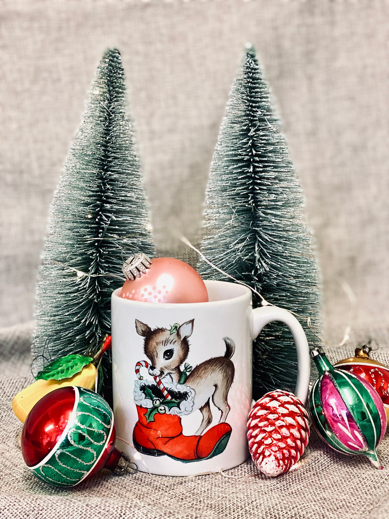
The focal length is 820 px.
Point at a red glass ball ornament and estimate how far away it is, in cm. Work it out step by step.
Pixel: (71, 438)
Opposite edges: (25, 423), (133, 464)
Apparent span = √((133 - 25)² + (464 - 423)²) = 116 px
Actual span ≈ 6.4 cm
Depth = focal length · actual span / apparent span = 820 · 6.4 / 116 = 45.2 cm
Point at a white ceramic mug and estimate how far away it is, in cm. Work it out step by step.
Pixel: (190, 377)
Opposite edges: (144, 470), (238, 285)
Apparent span = √((238 - 144)² + (470 - 285)²) = 208 px
Actual span ≈ 12.2 cm
Depth = focal length · actual span / apparent span = 820 · 12.2 / 208 = 48.1 cm
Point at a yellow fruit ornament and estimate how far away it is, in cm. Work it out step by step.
Pixel: (59, 379)
Opposite edges: (12, 408), (110, 346)
Apparent span = √((110 - 12)² + (408 - 346)²) = 116 px
Actual span ≈ 7.3 cm
Depth = focal length · actual span / apparent span = 820 · 7.3 / 116 = 51.6 cm
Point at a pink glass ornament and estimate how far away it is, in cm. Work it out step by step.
Pixel: (166, 284)
Opposite edges: (123, 285), (203, 282)
Apparent span = √((203 - 123)² + (285 - 282)²) = 80 px
Actual span ≈ 4.8 cm
Depth = focal length · actual span / apparent span = 820 · 4.8 / 80 = 49.2 cm
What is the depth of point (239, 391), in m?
0.495
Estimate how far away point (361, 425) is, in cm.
47.5
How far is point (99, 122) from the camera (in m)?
0.562
